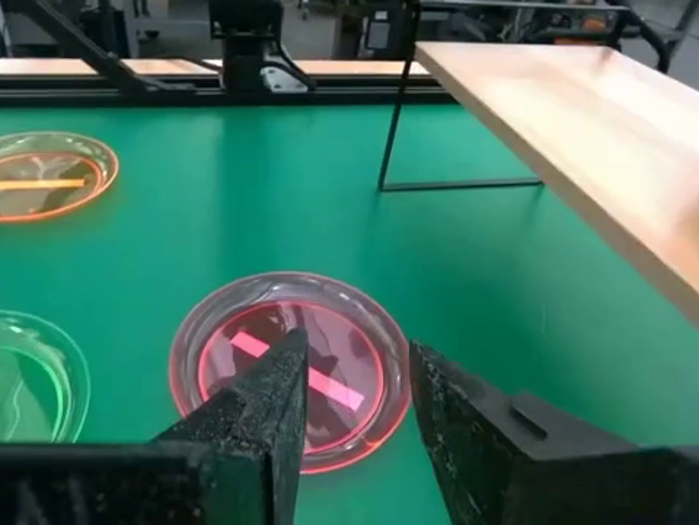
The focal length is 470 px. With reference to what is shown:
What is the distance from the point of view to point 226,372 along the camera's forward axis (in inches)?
11.70

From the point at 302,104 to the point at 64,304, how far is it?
420mm

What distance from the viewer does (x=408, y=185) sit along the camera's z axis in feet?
1.641

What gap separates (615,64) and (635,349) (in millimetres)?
233

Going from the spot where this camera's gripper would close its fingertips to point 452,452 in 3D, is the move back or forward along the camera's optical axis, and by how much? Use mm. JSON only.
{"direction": "back", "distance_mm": 27}

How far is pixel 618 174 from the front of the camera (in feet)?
0.845

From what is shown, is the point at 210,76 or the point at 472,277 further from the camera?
the point at 210,76

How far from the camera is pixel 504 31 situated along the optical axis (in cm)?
329.3

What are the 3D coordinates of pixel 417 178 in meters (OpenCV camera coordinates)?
(0.071, -0.091, 0.520)

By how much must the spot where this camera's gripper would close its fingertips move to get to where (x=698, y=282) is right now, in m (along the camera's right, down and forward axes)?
(0.134, -0.011, 0.086)

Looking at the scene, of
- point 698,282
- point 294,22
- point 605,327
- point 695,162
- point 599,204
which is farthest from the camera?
point 294,22

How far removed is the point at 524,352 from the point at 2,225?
1.398 feet

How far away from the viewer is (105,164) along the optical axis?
1.463 feet

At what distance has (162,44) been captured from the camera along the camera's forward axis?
2730mm

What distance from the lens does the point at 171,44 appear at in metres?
2.745

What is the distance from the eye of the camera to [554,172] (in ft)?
0.850

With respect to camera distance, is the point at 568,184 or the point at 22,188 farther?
the point at 22,188

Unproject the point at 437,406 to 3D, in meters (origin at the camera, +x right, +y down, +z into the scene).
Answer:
(0.016, 0.026, 0.087)

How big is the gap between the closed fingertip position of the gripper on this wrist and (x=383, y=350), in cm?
22.1

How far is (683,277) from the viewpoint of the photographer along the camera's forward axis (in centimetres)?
19.7

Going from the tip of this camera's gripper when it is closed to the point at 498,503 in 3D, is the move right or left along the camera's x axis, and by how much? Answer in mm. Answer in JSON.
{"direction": "right", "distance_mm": 20}

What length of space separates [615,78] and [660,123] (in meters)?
0.083

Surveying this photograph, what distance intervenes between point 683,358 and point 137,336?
15.49 inches

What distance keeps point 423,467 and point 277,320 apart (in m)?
0.136

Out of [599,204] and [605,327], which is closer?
[599,204]

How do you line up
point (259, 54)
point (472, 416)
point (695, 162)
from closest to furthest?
1. point (472, 416)
2. point (695, 162)
3. point (259, 54)

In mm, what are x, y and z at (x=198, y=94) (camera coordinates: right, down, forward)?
(-192, -213, 582)
